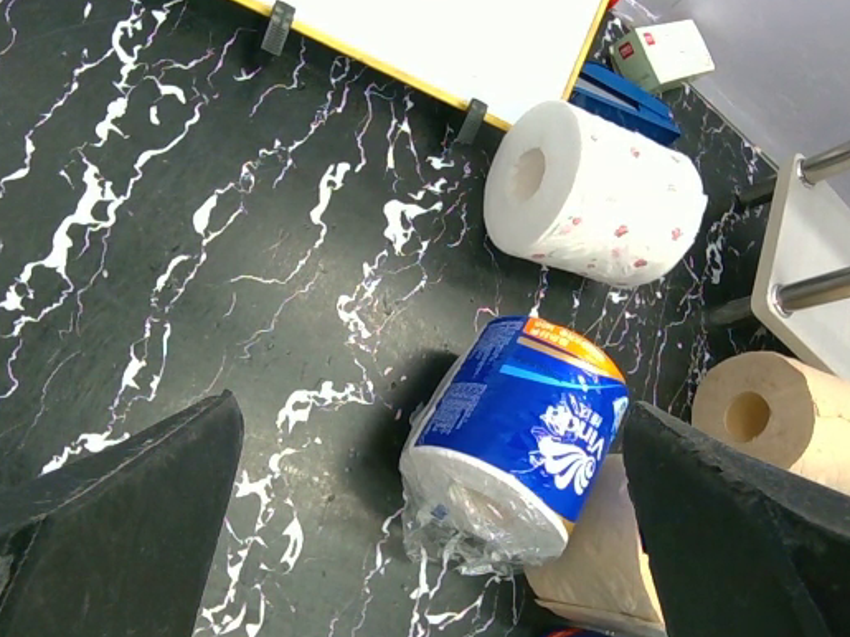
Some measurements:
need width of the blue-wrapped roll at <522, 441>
10.1 cm
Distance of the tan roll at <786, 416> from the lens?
47.9 cm
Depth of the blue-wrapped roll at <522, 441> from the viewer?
33.5 cm
